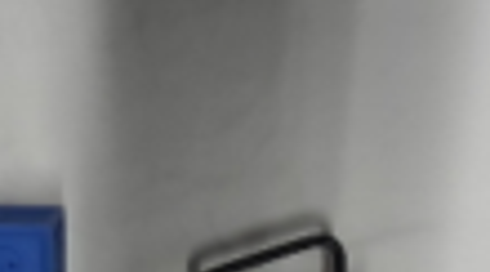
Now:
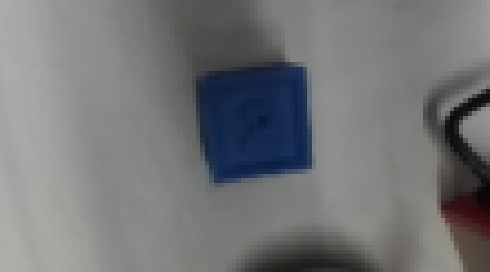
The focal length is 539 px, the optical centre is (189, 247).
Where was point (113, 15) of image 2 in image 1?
out of view
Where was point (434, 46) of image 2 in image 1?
[199, 213]
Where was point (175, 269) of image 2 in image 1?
out of view
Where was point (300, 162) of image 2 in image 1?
out of view
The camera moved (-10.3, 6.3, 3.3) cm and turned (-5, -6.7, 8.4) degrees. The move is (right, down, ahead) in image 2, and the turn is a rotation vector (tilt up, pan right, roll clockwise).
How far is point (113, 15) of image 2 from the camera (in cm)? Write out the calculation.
Match in image 1: out of view, so can't triangulate
Depth by eye: about 31.3 cm
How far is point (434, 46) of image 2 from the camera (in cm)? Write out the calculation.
Match in image 1: (199, 213)
Lens distortion: small
Corrected for the turn = (199, 213) rotated by (5, 6.7, -8.4) degrees = (254, 159)
Disparity in x = 254 - 434 = -180 px
Pixels from centre = 254 - 189 = 65 px
Depth = (focal length * move right - pixels from centre * move ahead) / disparity = (539 * (-10.3) - 65 * 3.3) / (-180) = (-5551.7 - 214.5) / (-180) = -5766.2 / (-180) = 32.0 cm
